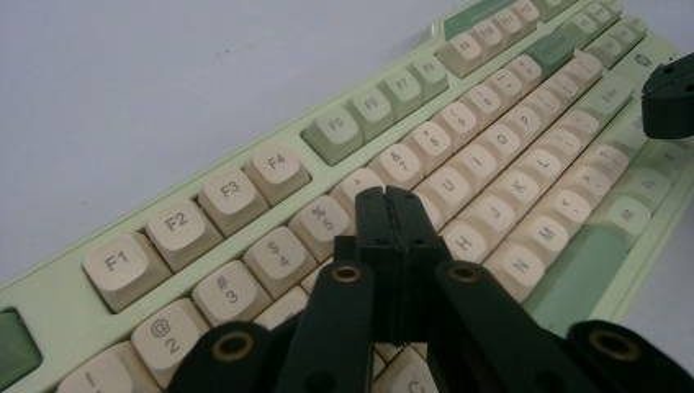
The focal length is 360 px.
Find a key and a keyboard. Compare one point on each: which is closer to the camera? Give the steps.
Key: at (184, 234), depth ≈ 11.0 cm
Keyboard: at (493, 125), depth ≈ 15.8 cm
Depths: 11.0 < 15.8
Answer: key
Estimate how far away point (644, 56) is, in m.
0.21
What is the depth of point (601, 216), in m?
0.14
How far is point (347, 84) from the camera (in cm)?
20.6
